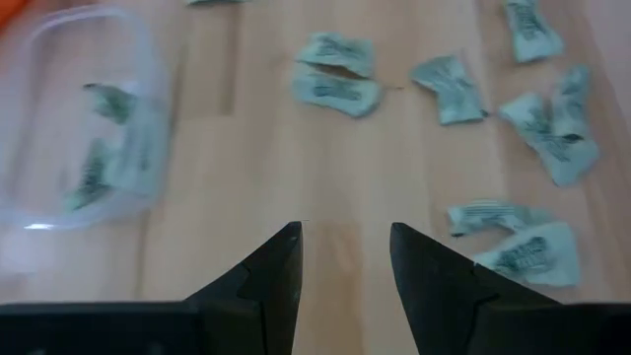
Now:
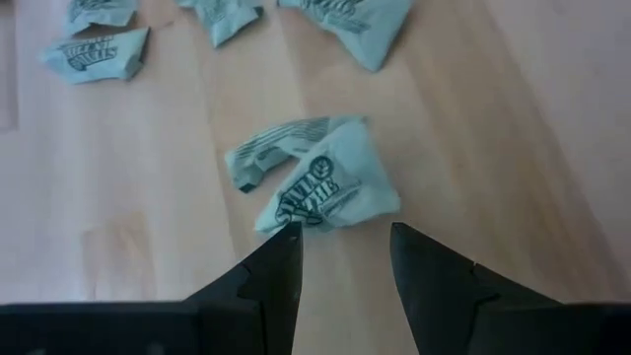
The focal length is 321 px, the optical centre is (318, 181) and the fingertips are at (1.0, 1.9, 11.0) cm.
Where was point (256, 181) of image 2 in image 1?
[467, 232]
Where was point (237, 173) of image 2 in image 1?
[461, 225]
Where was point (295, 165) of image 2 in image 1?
[507, 234]
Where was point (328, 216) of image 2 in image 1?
[536, 277]
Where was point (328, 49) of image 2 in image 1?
[529, 160]
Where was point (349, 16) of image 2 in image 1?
[561, 149]
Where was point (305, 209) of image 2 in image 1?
[513, 265]
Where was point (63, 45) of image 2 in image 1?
[314, 74]
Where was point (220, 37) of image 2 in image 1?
[449, 119]
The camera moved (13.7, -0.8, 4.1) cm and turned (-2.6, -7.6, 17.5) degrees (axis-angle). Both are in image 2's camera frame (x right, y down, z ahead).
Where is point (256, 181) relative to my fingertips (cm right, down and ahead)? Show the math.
In image 1: (467, 232)
Lens distortion: small
With the camera's turn undone = (467, 232) rotated by (2.6, 7.6, -17.5) degrees = (528, 163)
Disparity in x = 528 − 256 = 272 px
Pixels from centre = 528 − 318 = 210 px
Depth = (focal length × move right − pixels from centre × move ahead) ÷ disparity = (321 × 13.7 − 210 × 4.1) ÷ 272 = (4397.7 − 861) ÷ 272 = 3536.7 ÷ 272 = 13.0 cm
Right of the camera = (x − centre x) × depth ÷ focal length = (256 − 318) × 13.0 ÷ 321 = -2.5 cm
Down from the camera = (y − centre y) × depth ÷ focal length = (181 − 181) × 13.0 ÷ 321 = 0.0 cm
From the fingertips = (right, down, depth) − fingertips = (-2.5, 0.0, 13.0) − (1.0, 1.9, 11.0) = (-3.5, -1.9, 2.0) cm
Between the fingers? no
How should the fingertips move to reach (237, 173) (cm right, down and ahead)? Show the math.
In image 1: (461, 225)
Lens distortion: small
With the camera's turn undone = (461, 225) rotated by (2.6, 7.6, -17.5) degrees = (520, 158)
Disparity in x = 520 − 237 = 283 px
Pixels from centre = 520 − 318 = 202 px
Depth = (focal length × move right − pixels from centre × move ahead) ÷ disparity = (321 × 13.7 − 202 × 4.1) ÷ 283 = (4397.7 − 828.2) ÷ 283 = 3569.5 ÷ 283 = 12.6 cm
Right of the camera = (x − centre x) × depth ÷ focal length = (237 − 318) × 12.6 ÷ 321 = -3.2 cm
Down from the camera = (y − centre y) × depth ÷ focal length = (173 − 181) × 12.6 ÷ 321 = -0.3 cm
From the fingertips = (right, down, depth) − fingertips = (-3.2, -0.3, 12.6) − (1.0, 1.9, 11.0) = (-4.2, -2.2, 1.6) cm
Between the fingers? no
